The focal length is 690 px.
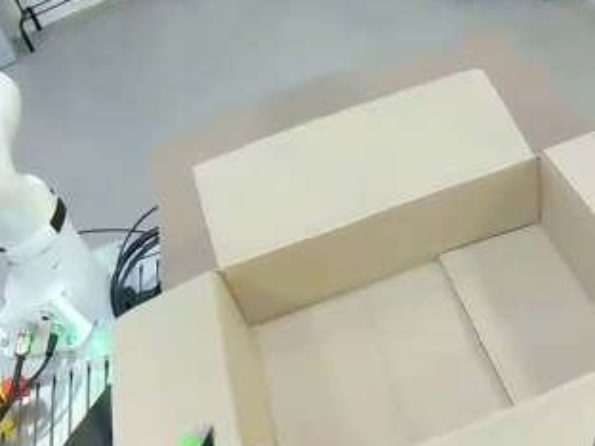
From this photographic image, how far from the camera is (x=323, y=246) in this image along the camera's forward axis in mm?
679

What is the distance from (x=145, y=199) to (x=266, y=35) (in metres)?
1.129

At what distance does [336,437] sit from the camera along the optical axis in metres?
0.611

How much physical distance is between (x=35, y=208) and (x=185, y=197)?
0.209 metres

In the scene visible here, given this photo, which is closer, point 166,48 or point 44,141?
point 44,141

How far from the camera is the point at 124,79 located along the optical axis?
10.617ft

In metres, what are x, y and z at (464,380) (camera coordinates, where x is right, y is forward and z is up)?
(0.156, 0.616, -0.148)

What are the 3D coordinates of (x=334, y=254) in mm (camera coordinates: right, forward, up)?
(38, 690, -32)

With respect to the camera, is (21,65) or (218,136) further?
(21,65)

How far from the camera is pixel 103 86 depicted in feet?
10.685

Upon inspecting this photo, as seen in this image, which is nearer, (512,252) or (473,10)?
(512,252)

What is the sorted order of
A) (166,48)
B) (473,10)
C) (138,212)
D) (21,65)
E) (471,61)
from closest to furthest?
(471,61) < (138,212) < (473,10) < (166,48) < (21,65)

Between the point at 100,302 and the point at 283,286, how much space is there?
0.402 meters

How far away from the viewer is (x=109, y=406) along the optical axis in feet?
2.878

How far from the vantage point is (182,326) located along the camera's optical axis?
24.59 inches

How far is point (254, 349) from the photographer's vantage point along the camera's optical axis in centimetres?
70.2

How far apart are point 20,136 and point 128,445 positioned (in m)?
2.943

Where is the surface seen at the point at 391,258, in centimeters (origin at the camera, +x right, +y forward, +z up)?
(9.9, 71.3, -3.7)

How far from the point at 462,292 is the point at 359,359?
129 mm

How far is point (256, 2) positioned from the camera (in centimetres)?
346.8

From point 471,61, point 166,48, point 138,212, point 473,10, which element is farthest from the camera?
point 166,48

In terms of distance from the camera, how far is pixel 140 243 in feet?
3.420

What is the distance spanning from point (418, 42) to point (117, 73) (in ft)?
4.987
